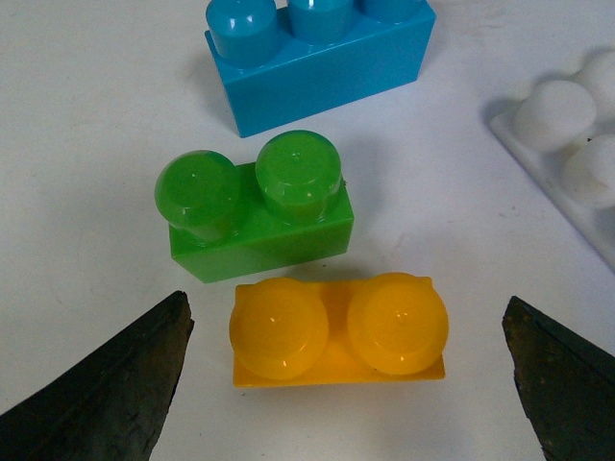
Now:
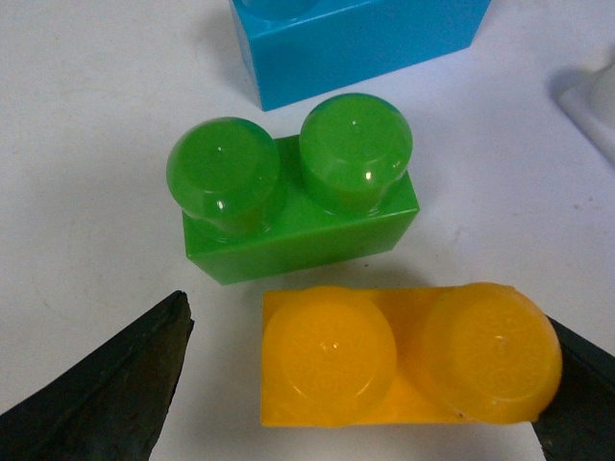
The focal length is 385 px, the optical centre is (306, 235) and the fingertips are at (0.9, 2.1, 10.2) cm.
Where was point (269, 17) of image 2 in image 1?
[240, 66]
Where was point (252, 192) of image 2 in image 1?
[219, 207]
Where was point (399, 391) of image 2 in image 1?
[335, 356]
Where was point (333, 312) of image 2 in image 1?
[279, 295]
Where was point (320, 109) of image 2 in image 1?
[270, 144]
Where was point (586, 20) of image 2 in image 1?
[516, 56]
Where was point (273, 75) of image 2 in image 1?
[247, 110]
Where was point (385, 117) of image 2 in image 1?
[319, 149]
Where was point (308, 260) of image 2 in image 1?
[274, 261]
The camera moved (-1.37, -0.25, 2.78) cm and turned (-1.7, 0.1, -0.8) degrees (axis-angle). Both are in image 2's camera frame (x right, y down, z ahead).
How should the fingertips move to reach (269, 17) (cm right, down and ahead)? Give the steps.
Match in image 1: (240, 66)
Lens distortion: small
With the camera's turn undone = (240, 66) rotated by (1.7, -0.1, 0.8) degrees = (241, 51)
Disparity in y = 51 - 17 = 34 px
Pixels from centre = 51 - 235 = -184 px
Depth = (focal length · move down - pixels from centre · move ahead) / disparity = (385 · (-0.25) - (-184) · 2.78) / 34 = (-96.25 - (-511.52)) / 34 = 415.27 / 34 = 12.2 cm
Right of the camera = (x - centre x) · depth / focal length = (269 - 306) · 12.2 / 385 = -1.2 cm
Down from the camera = (y - centre y) · depth / focal length = (17 - 235) · 12.2 / 385 = -6.9 cm
From the fingertips = (right, down, depth) - fingertips = (-1.2, -6.9, 12.2) - (0.9, 2.1, 10.2) = (-2.1, -9.0, 2.0) cm
Between the fingers? no
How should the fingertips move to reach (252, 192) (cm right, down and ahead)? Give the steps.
Match in image 1: (219, 207)
Lens distortion: small
With the camera's turn undone = (219, 207) rotated by (1.7, -0.1, 0.8) degrees = (219, 194)
Disparity in x = 219 - 252 = -33 px
Pixels from centre = 219 - 306 = -87 px
Depth = (focal length · move right - pixels from centre · move ahead) / disparity = (385 · (-1.37) - (-87) · 2.78) / (-33) = (-527.45 - (-241.86)) / (-33) = -285.59 / (-33) = 8.7 cm
Right of the camera = (x - centre x) · depth / focal length = (252 - 306) · 8.7 / 385 = -1.2 cm
Down from the camera = (y - centre y) · depth / focal length = (192 - 235) · 8.7 / 385 = -1.0 cm
From the fingertips = (right, down, depth) - fingertips = (-1.2, -1.0, 8.7) - (0.9, 2.1, 10.2) = (-2.1, -3.1, -1.5) cm
Between the fingers? no
